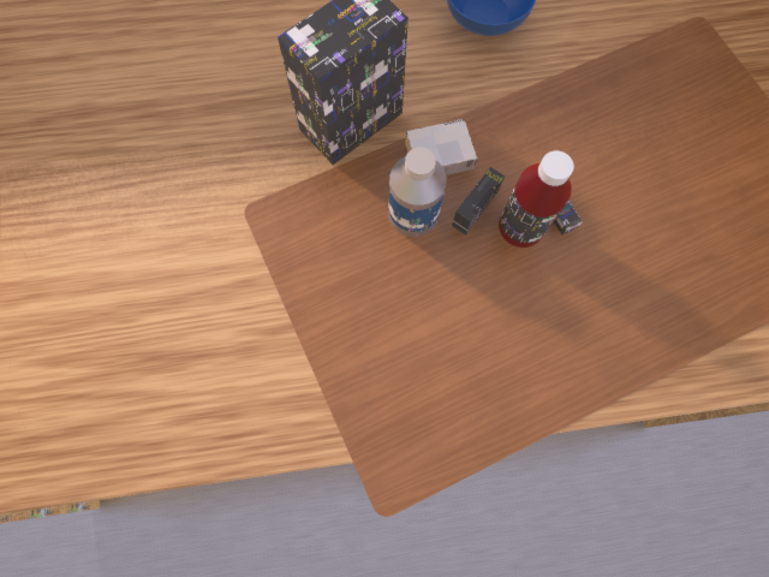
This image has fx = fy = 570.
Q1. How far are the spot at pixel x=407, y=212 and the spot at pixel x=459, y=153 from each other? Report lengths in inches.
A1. 4.7 inches

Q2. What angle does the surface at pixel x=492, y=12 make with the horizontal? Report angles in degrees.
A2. 0 degrees

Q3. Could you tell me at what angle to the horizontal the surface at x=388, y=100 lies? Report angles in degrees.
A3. 90 degrees

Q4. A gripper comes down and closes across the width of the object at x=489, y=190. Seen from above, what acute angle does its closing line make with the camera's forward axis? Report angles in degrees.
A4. 54 degrees

